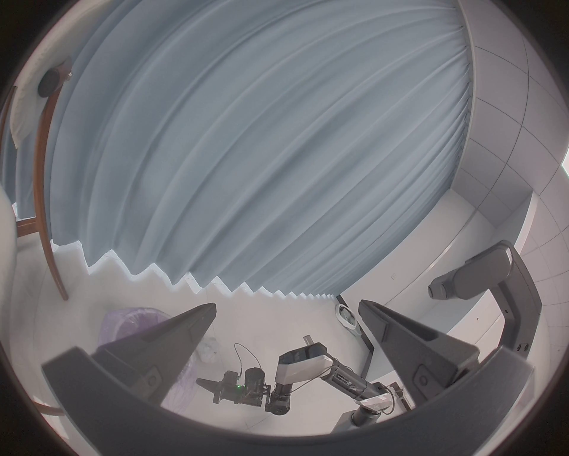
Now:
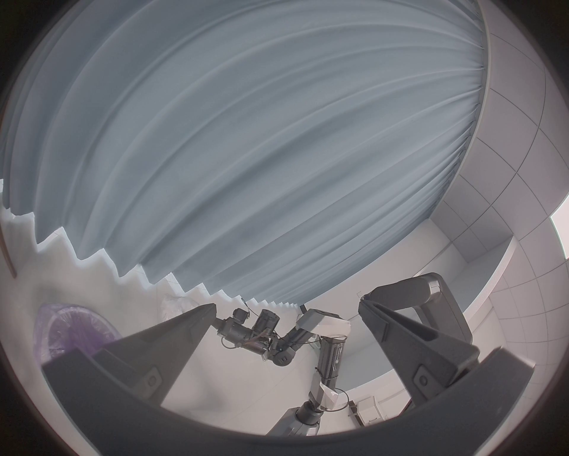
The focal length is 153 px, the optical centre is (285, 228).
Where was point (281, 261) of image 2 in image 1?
[314, 251]
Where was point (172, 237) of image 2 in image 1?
[218, 242]
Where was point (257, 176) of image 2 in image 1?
[283, 177]
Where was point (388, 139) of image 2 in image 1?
[389, 120]
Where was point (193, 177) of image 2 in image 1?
[233, 186]
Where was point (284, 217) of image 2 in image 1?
[311, 208]
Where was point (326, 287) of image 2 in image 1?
[359, 273]
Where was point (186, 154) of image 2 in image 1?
[223, 169]
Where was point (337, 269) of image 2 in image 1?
[368, 253]
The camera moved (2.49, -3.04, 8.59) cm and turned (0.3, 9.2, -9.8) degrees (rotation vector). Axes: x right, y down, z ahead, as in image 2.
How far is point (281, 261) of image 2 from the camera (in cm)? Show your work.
Same point in image 1: (314, 251)
Lens distortion: small
Without the rotation = (314, 251) rotated by (-0.3, -9.2, 9.8) degrees = (285, 254)
Parallax in y = 254 − 261 = -7 px, too small to triangulate
Depth by eye ≈ 95.8 cm
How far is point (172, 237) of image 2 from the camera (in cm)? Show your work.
Same point in image 1: (218, 242)
Lens distortion: too large to triangulate
Depth by eye ≈ 49.5 cm
